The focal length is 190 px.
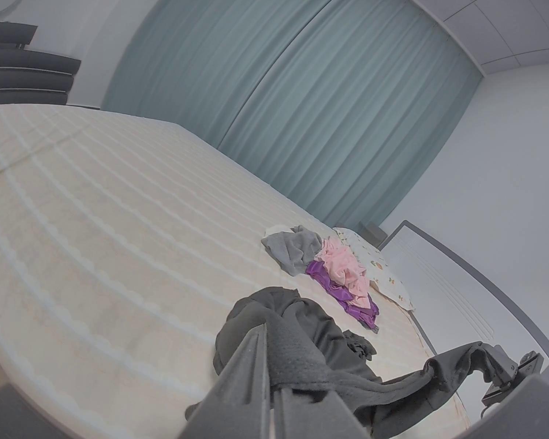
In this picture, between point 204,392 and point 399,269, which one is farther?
point 399,269

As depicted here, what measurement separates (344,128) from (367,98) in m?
0.348

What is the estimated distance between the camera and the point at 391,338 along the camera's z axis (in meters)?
0.537

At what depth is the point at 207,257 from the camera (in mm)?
365

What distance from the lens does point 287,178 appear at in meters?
1.685

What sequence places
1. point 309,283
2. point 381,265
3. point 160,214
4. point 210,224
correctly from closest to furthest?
point 160,214 < point 210,224 < point 309,283 < point 381,265

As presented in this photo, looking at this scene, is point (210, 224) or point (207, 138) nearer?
point (210, 224)

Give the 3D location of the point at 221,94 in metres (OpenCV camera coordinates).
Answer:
(-0.464, -1.116, 1.487)

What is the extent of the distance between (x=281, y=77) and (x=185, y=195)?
148.3cm

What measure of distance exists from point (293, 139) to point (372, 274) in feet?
4.047

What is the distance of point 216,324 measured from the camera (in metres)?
0.249

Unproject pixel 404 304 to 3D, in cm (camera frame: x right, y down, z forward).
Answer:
(73.2, 46.5, 87.1)

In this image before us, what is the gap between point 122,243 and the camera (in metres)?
0.254

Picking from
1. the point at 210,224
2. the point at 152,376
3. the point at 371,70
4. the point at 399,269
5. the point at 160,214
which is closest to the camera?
the point at 152,376

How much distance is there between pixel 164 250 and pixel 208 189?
0.378 metres

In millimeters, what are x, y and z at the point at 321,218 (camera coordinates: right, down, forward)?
(449, -15, 1792)

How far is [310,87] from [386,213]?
135.4 centimetres

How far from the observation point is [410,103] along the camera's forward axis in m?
1.356

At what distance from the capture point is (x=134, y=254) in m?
0.254

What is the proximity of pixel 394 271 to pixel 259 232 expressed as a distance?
1122 mm

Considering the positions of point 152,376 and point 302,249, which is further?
point 302,249

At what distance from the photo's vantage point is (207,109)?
5.042 ft

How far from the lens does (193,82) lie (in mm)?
1463
